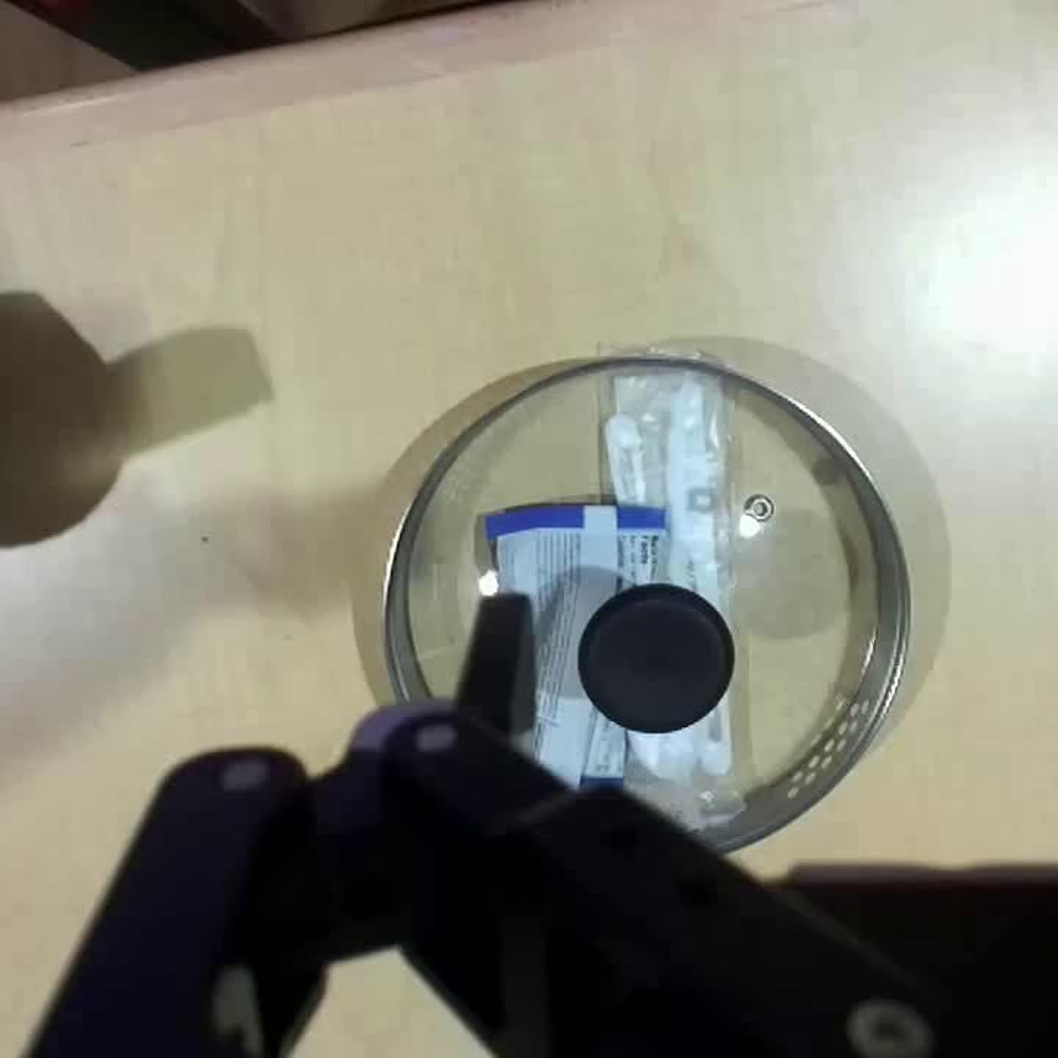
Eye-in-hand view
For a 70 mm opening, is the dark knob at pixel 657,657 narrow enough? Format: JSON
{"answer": true}
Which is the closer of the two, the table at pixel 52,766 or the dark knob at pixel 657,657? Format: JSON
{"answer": "dark knob"}
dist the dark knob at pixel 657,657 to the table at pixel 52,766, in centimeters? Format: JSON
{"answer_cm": 27.5}
